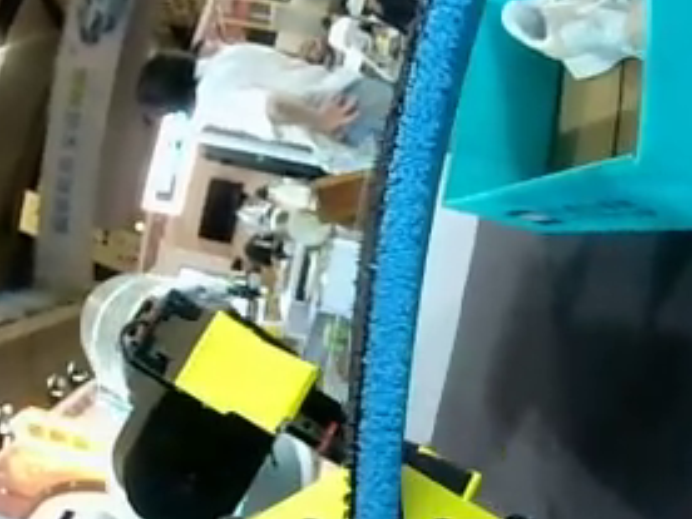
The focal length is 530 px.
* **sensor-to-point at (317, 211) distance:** 153 centimetres
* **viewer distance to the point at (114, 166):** 654 centimetres
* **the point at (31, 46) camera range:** 582 centimetres
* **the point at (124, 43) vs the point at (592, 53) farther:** the point at (124, 43)
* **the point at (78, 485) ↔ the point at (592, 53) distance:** 510 centimetres
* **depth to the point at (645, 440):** 38 centimetres
